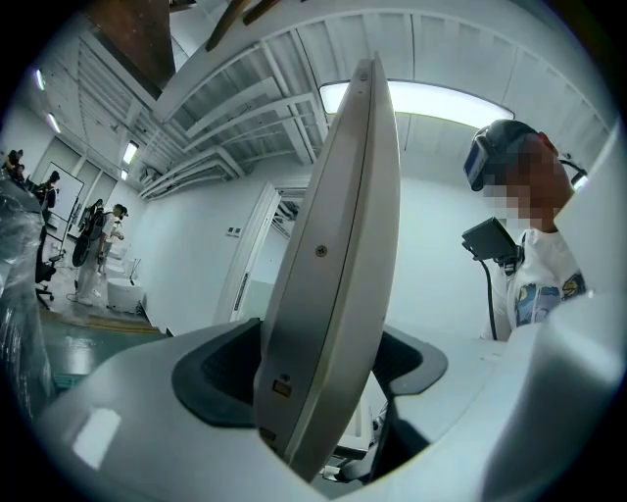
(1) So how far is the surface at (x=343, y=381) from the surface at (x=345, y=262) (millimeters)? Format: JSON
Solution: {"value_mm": 68}
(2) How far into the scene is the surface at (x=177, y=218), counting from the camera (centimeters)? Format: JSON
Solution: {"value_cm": 205.0}
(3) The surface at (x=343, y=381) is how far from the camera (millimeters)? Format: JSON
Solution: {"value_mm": 63}
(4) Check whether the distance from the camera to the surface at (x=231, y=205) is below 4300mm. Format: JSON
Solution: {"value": true}
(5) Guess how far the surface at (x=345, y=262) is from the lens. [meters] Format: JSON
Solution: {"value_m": 0.085}
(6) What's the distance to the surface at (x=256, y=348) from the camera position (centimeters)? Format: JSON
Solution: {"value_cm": 8.2}
